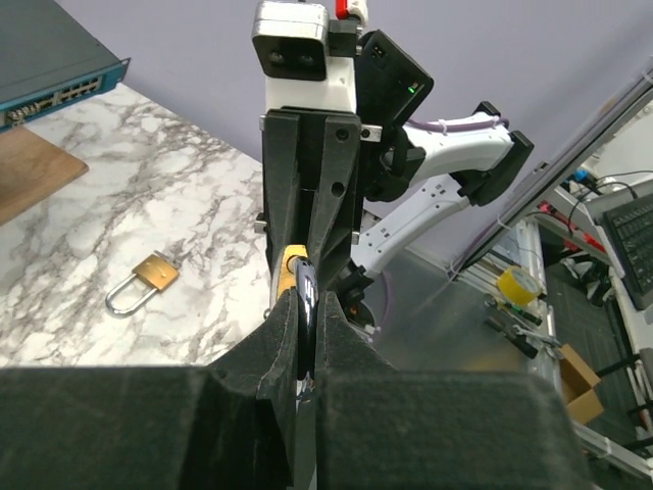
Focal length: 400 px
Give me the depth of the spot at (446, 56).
69.2 cm
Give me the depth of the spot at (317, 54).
22.7 cm
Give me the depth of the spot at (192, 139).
88.6 cm
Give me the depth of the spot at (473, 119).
49.5 cm
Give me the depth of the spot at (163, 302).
62.9 cm
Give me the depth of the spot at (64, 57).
46.5 cm
